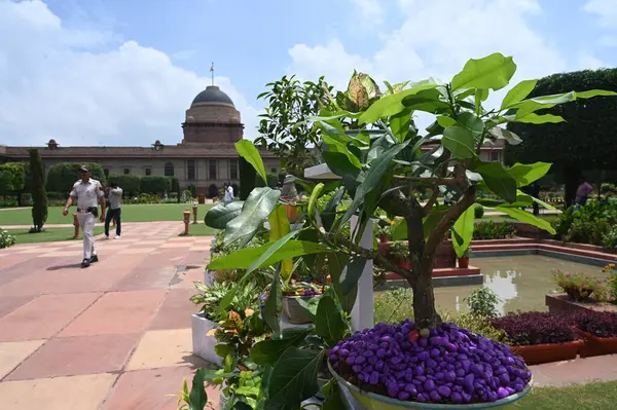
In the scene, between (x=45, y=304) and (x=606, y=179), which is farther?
(x=606, y=179)

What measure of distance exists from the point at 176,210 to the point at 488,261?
2363 cm

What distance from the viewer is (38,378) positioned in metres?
2.88

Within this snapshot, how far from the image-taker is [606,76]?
1945 centimetres

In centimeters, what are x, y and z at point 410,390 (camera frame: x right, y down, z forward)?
(24, 43, 104)

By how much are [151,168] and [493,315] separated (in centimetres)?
5740

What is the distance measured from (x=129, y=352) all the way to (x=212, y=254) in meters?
2.67

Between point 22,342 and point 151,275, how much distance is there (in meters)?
2.81

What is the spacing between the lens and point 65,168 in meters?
44.2

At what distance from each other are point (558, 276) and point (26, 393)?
15.9ft

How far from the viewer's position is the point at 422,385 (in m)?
1.06

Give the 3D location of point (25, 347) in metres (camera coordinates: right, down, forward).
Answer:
(-2.17, 1.09, 3.46)

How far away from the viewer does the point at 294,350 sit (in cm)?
125

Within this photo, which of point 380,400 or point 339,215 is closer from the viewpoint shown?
point 380,400

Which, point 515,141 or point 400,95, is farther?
point 515,141

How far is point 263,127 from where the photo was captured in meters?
3.84

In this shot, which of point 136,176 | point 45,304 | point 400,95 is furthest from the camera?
point 136,176

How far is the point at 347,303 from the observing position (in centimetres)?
122

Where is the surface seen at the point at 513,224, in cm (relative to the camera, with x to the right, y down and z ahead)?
(495, 47, 1093)

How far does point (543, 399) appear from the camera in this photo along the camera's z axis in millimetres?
2502

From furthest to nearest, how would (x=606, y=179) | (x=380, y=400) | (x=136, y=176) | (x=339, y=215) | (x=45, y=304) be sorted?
(x=136, y=176)
(x=606, y=179)
(x=45, y=304)
(x=339, y=215)
(x=380, y=400)

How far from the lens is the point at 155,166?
5706 cm

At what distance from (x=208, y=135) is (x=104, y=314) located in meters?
59.5
